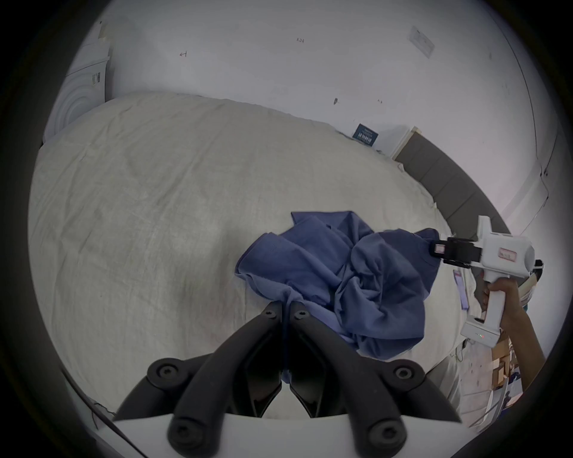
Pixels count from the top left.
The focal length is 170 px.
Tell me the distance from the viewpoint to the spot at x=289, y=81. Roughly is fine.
approximately 72 cm
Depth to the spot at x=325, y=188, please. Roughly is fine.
approximately 38 cm
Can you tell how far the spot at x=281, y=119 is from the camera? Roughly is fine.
approximately 66 cm
